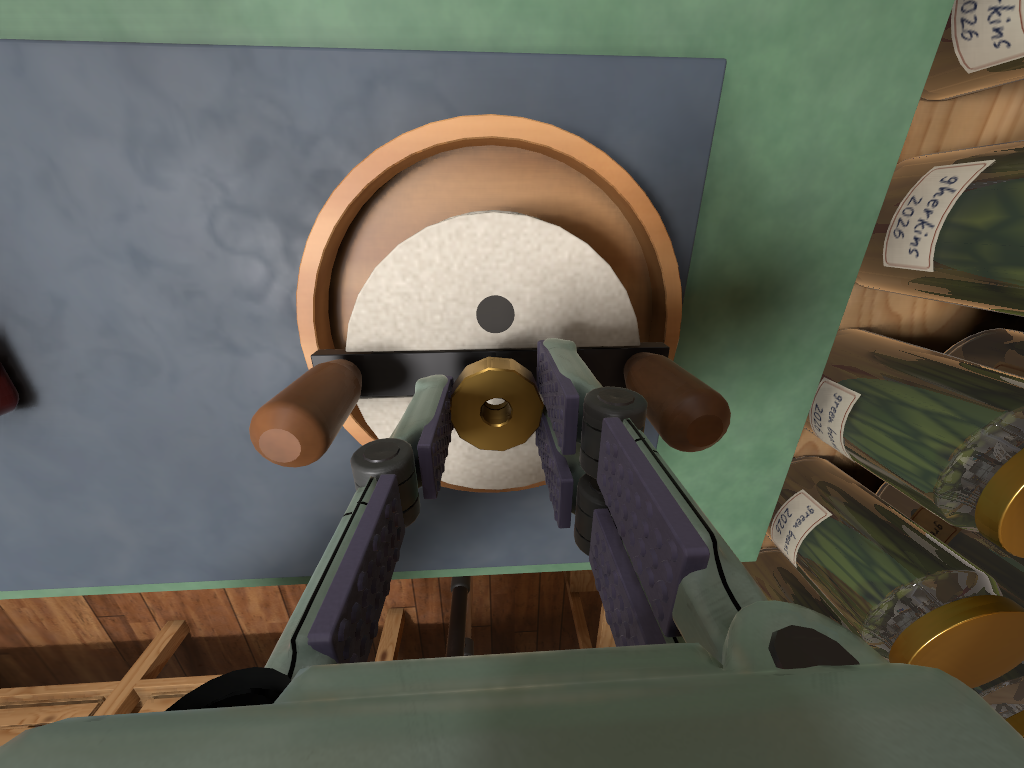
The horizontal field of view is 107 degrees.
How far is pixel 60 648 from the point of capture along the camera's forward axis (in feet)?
4.690

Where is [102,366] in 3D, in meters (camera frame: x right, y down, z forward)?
(-0.262, -0.011, 0.243)

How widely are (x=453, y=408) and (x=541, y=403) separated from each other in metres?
0.031

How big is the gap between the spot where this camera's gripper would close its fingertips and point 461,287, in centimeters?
5.8

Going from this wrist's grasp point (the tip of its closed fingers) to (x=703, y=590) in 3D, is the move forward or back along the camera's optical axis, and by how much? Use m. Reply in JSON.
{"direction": "back", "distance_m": 0.080}

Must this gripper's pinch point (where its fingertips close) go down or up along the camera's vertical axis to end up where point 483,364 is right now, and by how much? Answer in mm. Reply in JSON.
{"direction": "up", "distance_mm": 19}

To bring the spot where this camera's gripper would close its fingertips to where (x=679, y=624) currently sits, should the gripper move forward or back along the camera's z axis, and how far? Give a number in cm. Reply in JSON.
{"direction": "back", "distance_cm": 7.6}

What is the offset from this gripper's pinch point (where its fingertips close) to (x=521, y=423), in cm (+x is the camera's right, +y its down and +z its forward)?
(0.9, 0.2, 0.7)

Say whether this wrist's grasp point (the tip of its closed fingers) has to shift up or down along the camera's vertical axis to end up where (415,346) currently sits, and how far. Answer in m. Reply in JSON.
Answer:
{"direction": "up", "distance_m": 0.028}

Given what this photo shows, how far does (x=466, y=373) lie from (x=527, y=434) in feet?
0.104

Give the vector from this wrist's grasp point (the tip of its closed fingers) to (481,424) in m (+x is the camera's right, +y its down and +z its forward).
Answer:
(-0.006, 0.003, 0.006)

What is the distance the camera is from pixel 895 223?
0.866ft

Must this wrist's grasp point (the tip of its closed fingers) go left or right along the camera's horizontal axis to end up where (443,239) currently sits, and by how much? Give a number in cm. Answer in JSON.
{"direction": "left", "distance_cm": 2.1}

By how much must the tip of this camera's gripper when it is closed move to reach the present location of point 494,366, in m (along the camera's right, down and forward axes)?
(-0.001, -0.018, 0.000)

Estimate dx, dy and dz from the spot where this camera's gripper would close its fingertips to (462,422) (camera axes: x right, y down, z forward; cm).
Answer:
(-1.2, 0.2, 0.5)

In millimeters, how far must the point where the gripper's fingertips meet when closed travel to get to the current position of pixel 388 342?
63

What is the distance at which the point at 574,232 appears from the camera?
209 millimetres

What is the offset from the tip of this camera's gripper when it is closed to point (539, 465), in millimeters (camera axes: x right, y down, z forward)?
(19, 29, 60)

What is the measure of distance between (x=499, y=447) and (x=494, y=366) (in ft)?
0.103

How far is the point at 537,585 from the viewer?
145.1cm
